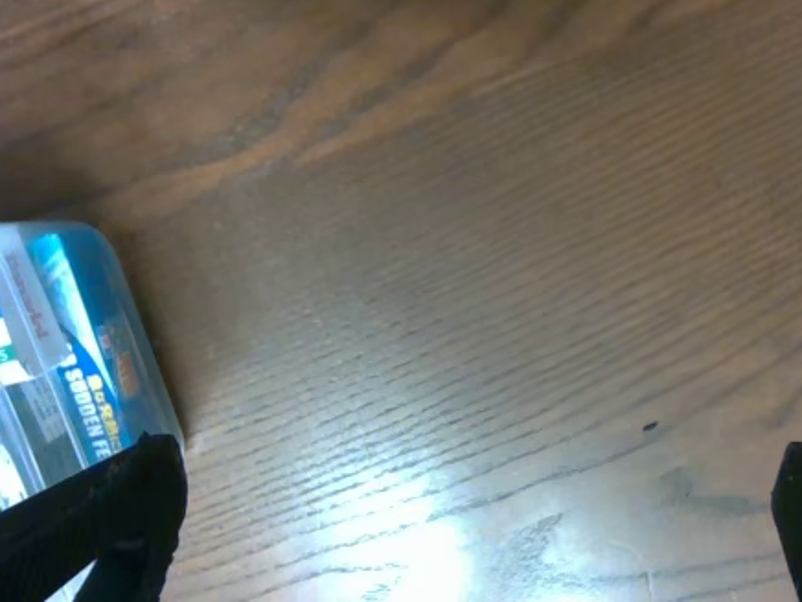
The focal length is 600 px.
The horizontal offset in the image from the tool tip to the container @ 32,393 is 147 mm to the left.
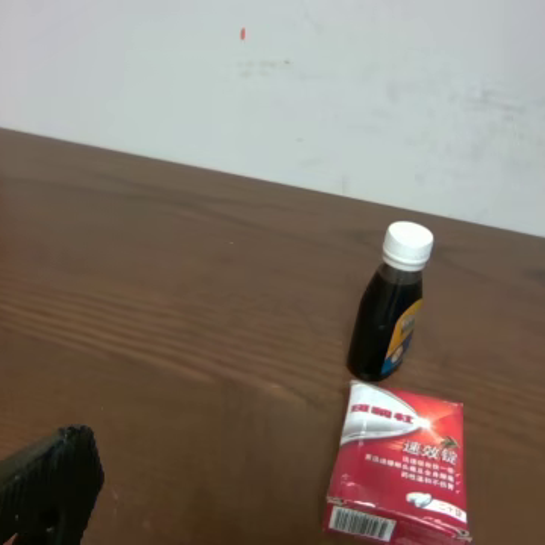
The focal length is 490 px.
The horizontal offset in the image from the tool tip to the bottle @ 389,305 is 44 mm to the right.
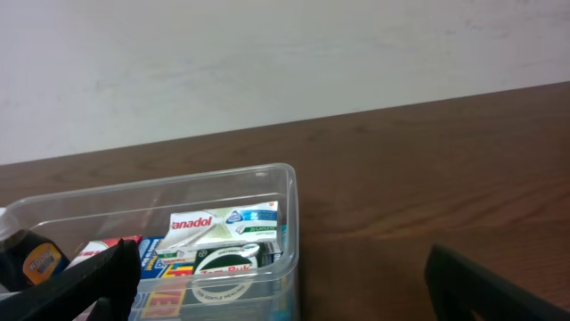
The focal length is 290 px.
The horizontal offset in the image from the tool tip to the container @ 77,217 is 244 mm to the left.
